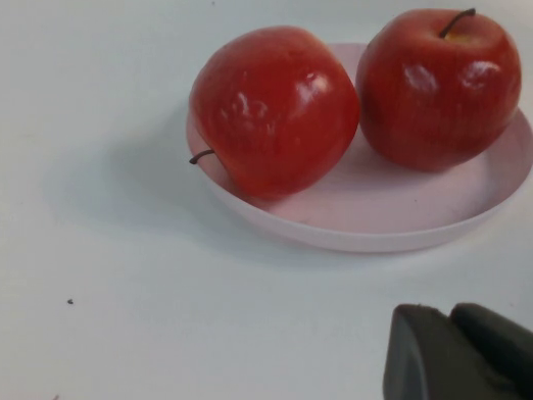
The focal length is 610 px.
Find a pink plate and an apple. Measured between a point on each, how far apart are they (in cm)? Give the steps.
Pink plate: pixel (377, 206), depth ≈ 31.6 cm
Apple: pixel (438, 77), depth ≈ 27.9 cm
Difference in the image plane ≈ 6.0 cm
Depth difference = 31.6 − 27.9 = 3.7 cm
Total distance = √(difference in the image plane² + depth difference²) = √(6.0² + 3.7²) = 7.0 cm
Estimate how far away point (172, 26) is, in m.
0.492
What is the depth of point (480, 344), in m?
0.094
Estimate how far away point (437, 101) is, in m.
0.281
